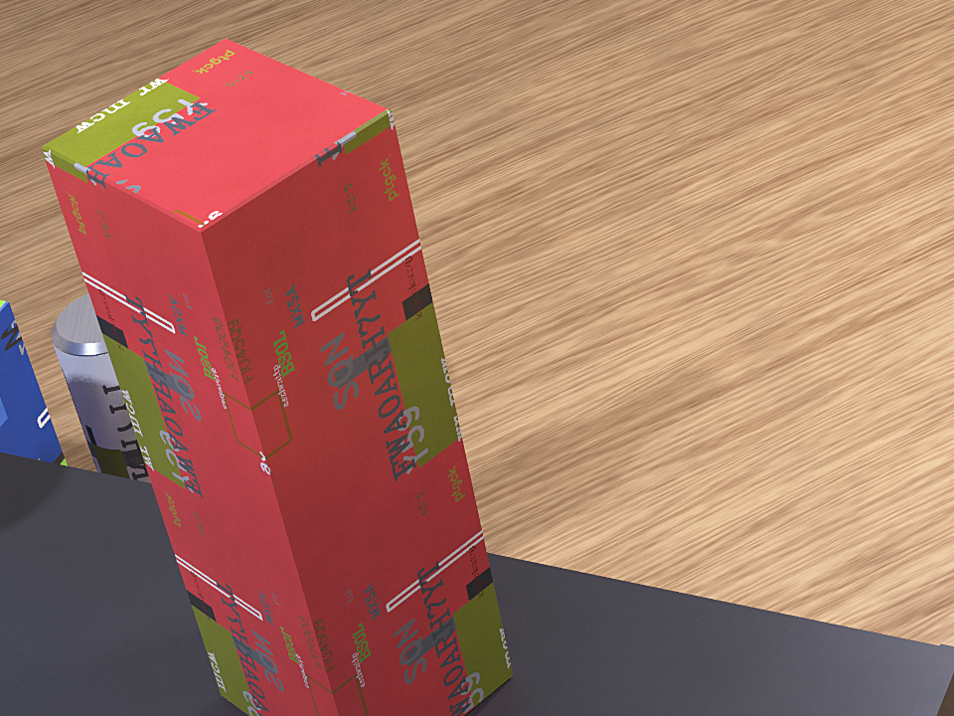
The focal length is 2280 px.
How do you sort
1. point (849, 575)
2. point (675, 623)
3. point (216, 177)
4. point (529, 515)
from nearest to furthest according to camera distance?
point (216, 177) < point (675, 623) < point (849, 575) < point (529, 515)

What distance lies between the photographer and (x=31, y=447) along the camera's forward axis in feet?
3.470

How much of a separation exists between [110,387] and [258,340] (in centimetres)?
52.7

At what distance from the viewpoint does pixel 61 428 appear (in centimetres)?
129.0

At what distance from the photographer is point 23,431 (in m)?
1.050

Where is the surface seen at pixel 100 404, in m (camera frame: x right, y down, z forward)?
(-0.188, 0.023, 1.136)

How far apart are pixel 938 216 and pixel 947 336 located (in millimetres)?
113

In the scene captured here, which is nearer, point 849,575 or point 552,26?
point 849,575

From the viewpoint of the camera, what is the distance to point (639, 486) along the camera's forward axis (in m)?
1.172

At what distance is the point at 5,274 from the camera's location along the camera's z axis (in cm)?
142.3

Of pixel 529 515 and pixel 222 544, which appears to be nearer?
pixel 222 544

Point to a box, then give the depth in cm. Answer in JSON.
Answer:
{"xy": [287, 386], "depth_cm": 63.1}

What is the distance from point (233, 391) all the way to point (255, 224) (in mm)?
52

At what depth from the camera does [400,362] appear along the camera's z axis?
660 millimetres

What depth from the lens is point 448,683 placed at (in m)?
0.731

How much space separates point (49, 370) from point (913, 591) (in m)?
0.534

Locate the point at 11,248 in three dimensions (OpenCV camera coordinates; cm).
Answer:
(-29.6, -7.0, 144.7)

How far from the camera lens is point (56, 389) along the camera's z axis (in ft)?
4.330
